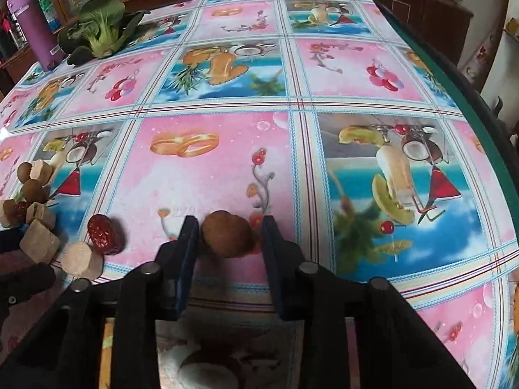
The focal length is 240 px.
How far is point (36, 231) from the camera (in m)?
0.12
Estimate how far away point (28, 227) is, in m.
0.12
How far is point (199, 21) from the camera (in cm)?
35.0
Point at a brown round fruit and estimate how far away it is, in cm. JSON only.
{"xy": [226, 233], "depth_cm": 11.2}
